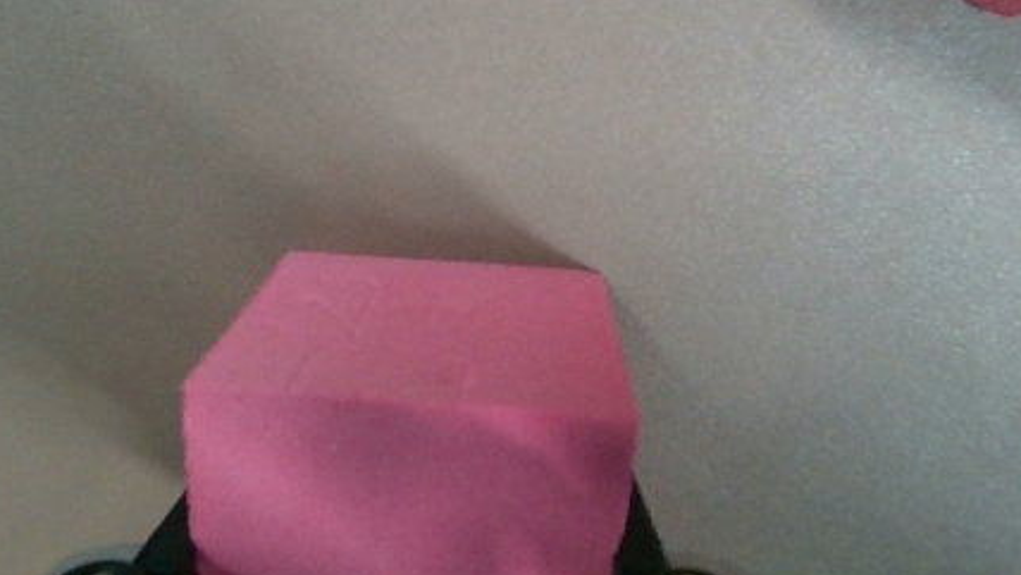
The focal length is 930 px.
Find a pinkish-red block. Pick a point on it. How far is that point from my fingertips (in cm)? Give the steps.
Where the fingertips would meet: pixel (419, 529), depth ≈ 16.4 cm
Pinkish-red block: pixel (409, 430), depth ≈ 11.8 cm
Ahead = object depth − fingertip depth = 11.8 − 16.4 = -4.6 cm
Right of the fingertips ≈ 0.2 cm
Down from the fingertips ≈ -3.0 cm
Straight-line distance = √(ahead² + right² + down²) = √((-4.6)² + 0.2² + (-3.0)²) = 5.5 cm
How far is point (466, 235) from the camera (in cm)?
17.3
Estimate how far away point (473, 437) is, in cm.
11.8
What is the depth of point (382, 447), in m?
0.118
